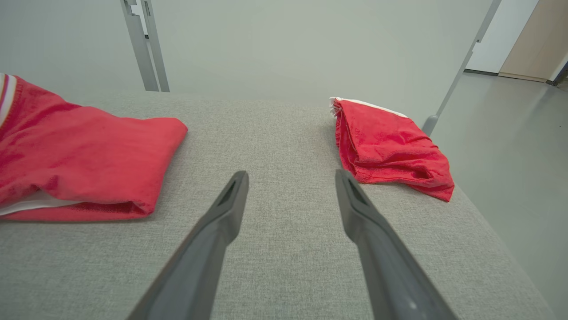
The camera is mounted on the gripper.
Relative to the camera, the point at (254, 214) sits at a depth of 221 mm.
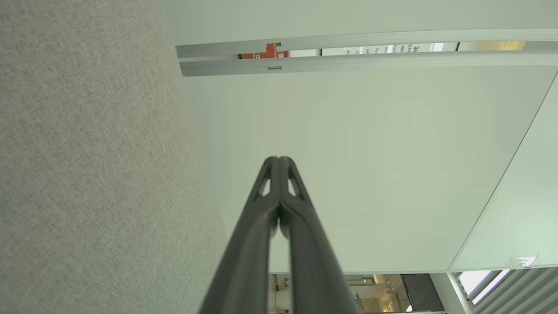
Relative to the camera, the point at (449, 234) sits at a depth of 940 mm.
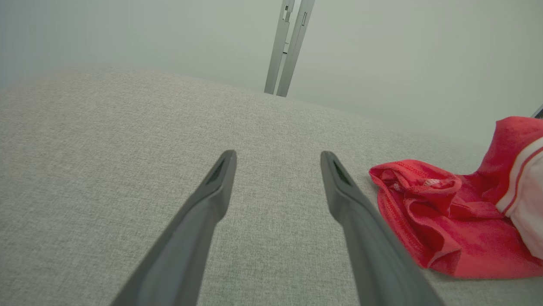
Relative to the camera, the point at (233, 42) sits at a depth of 616 mm.
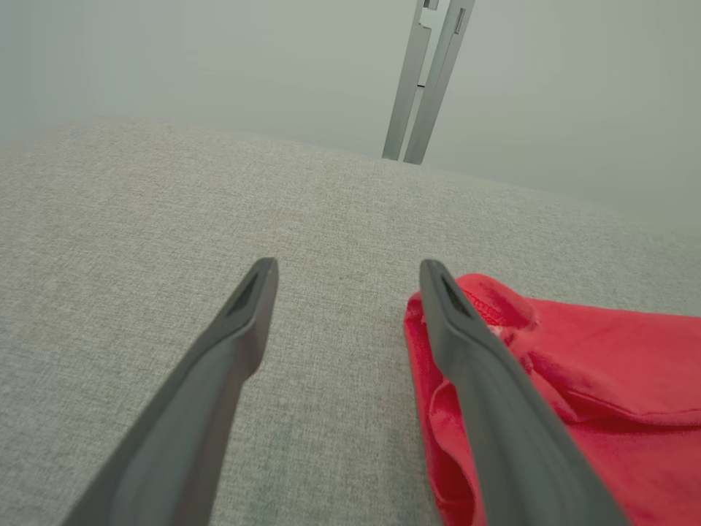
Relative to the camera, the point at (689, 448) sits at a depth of 180 mm.
